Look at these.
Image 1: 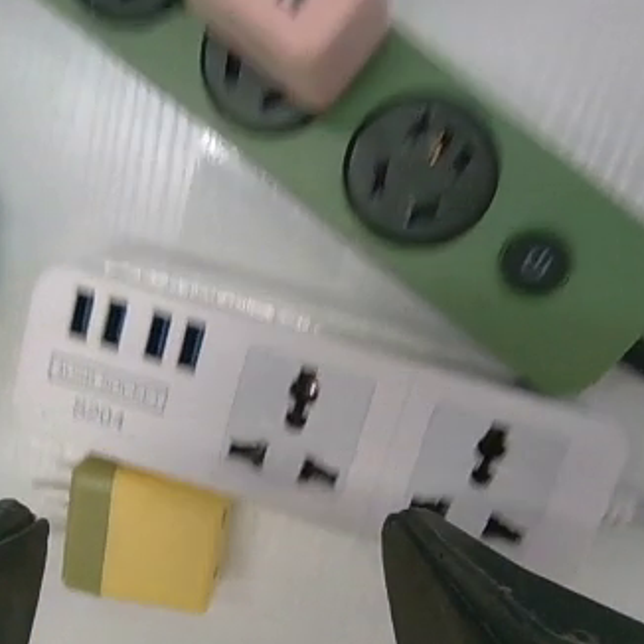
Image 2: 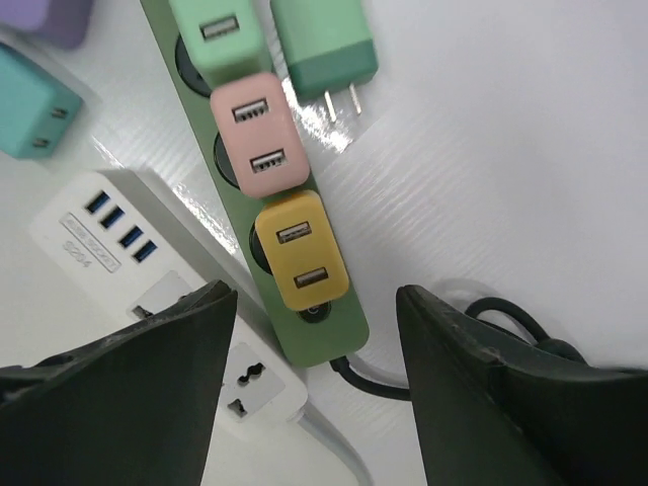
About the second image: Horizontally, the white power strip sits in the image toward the left.
